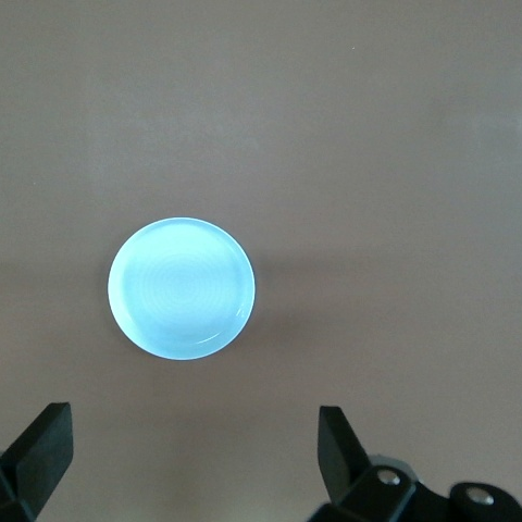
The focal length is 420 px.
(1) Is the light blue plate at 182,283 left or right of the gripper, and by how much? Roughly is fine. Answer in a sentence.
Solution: The arm's lateral step to align the jaws with the light blue plate at 182,283 is 4 centimetres to the left.
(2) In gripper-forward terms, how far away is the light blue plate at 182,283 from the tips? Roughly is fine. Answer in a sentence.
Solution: Projected onto the approach axis, the distance from the fingertips to the light blue plate at 182,283 comes to 38 centimetres.
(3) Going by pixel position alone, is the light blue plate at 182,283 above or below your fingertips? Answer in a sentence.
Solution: In the photo, the light blue plate at 182,283 is above the fingertips.
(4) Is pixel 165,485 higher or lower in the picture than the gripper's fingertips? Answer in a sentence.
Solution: In the picture, pixel 165,485 appears lower than the gripper's fingertips.
